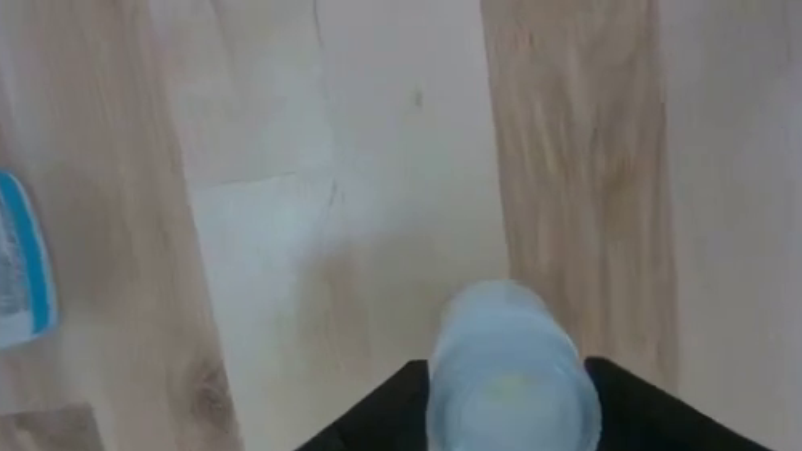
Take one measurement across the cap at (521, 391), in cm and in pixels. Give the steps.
Real size ≈ 2.9 cm
Edges: (430, 391), (595, 391)
Apparent size = 595 - 430 = 165 px
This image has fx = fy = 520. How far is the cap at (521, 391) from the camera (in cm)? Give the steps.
Depth = focal length × real size / apparent size = 520 × 2.9 / 165 = 9.1 cm
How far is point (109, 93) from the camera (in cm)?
14.1
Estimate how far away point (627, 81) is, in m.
0.138
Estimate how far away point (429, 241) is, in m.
0.147
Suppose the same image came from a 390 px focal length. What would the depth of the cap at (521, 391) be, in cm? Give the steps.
Depth = focal length × real size / apparent size = 390 × 2.9 / 165 = 6.9 cm
